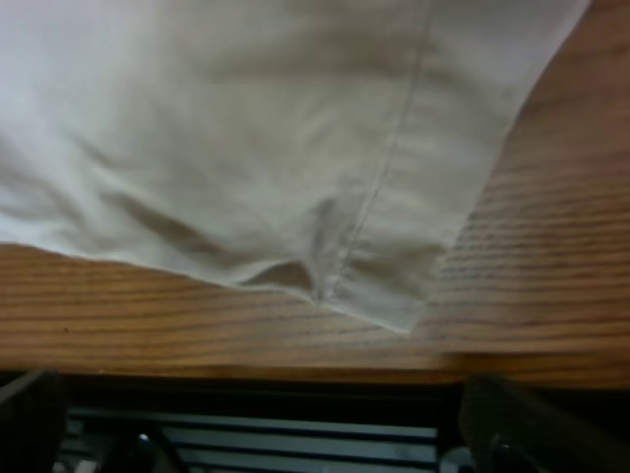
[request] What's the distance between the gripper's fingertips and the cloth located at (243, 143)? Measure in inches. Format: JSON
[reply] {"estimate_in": 2.8}
